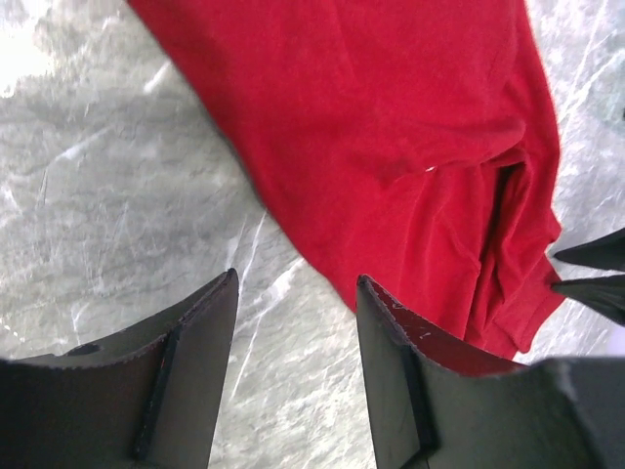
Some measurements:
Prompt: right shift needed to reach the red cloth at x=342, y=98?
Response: yes

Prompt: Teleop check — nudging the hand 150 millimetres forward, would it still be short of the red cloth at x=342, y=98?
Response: no

